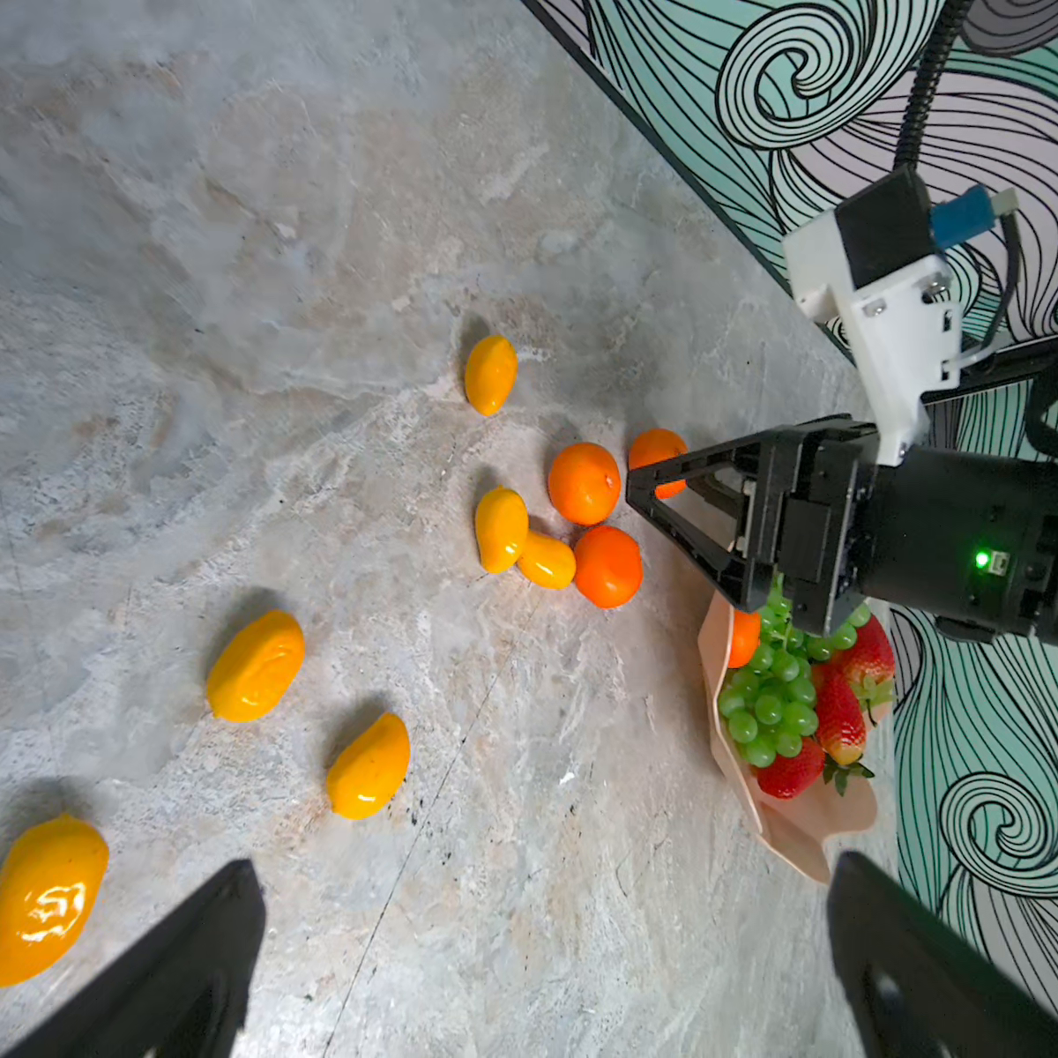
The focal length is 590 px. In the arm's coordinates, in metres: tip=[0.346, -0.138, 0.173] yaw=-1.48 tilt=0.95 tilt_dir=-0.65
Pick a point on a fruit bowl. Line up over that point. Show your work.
Fruit bowl: pixel (793, 824)
Spot straight below the gripper: (234, 754)
Offset right in the image ≈ 0.348 m
Offset up in the image ≈ -0.075 m
Image right, in the arm's axes = (cos(yaw), sin(yaw)) = (cos(-1.48), sin(-1.48)) = (0.091, -0.996)
Image up, in the arm's axes = (-sin(yaw), cos(yaw)) = (0.996, 0.091)
Move = offset right · image right + offset up · image up = 0.348 · (0.091, -0.996) + (-0.075) · (0.996, 0.091) = (-0.043, -0.353) m
New position = tip + move = (0.346, -0.138) + (-0.043, -0.353) = (0.303, -0.491) m
Length of the move = √((-0.043)² + (-0.353)²) = 0.356 m
Already lined up (within 0.02 m)? 0.356 ≥ 0.02, so no
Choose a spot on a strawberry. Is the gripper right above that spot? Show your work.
Strawberry: pixel (839, 733)
Spot straight below the gripper: (234, 754)
Offset right in the image ≈ 0.363 m
Offset up in the image ≈ -0.017 m, ignoring height (the point only appears above the landing spot because of the viewpoint)
Image right, in the arm's axes = (cos(yaw), sin(yaw)) = (cos(-1.48), sin(-1.48)) = (0.091, -0.996)
Image up, in the arm's axes = (-sin(yaw), cos(yaw)) = (0.996, 0.091)
Move = offset right · image right + offset up · image up = 0.363 · (0.091, -0.996) + (-0.017) · (0.996, 0.091) = (0.016, -0.363) m
New position = tip + move = (0.346, -0.138) + (0.016, -0.363) = (0.362, -0.501) m
Length of the move = √(0.016² + (-0.363)²) = 0.363 m
Lined up (within 0.02 m)? 0.363 ≥ 0.02, so no
